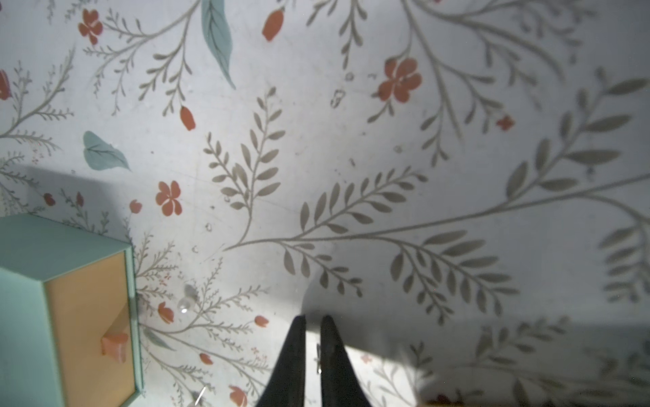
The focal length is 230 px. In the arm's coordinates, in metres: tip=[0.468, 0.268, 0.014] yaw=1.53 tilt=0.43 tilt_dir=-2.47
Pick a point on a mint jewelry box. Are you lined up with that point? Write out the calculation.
Mint jewelry box: pixel (71, 362)
Where the gripper would land: (317, 327)
Gap right in the picture ~ -0.106 m
Gap up in the picture ~ -0.019 m
Picture right, in the arm's axes = (cos(yaw), sin(yaw)) = (cos(1.53), sin(1.53)) = (0.041, 0.999)
Picture up, in the arm's axes = (-sin(yaw), cos(yaw)) = (-0.999, 0.041)
Move = gap right * picture right + gap up * picture up = -0.106 * (0.041, 0.999) + (-0.019) * (-0.999, 0.041) = (0.015, -0.107) m
Target = tip + move = (0.468, 0.268) + (0.015, -0.107) = (0.483, 0.161) m
Distance to move = sqrt(0.015**2 + (-0.107)**2) = 0.108 m
Lined up (within 0.02 m)? 0.108 >= 0.02, so no
